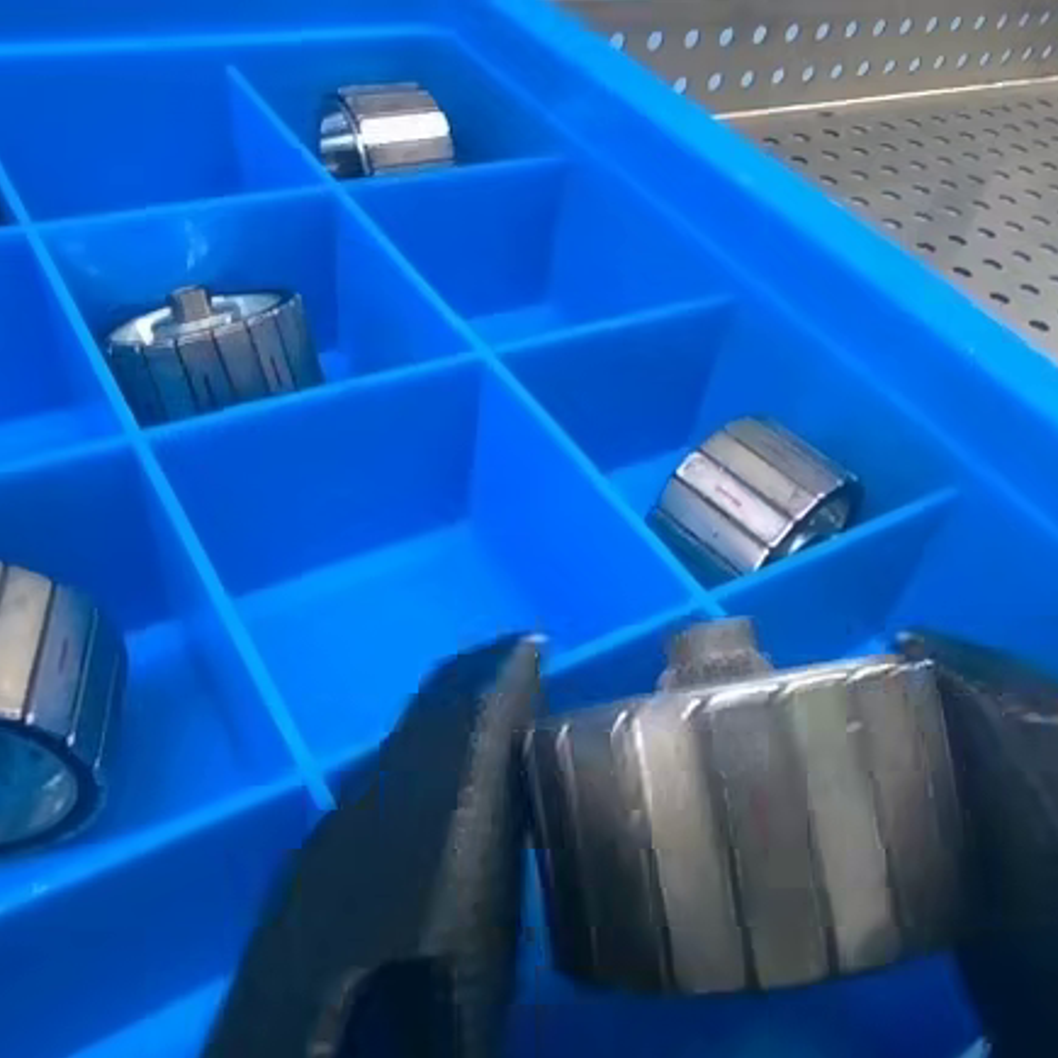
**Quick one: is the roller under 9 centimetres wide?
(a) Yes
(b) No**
a

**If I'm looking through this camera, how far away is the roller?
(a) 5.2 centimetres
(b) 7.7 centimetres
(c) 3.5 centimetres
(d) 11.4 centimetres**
b

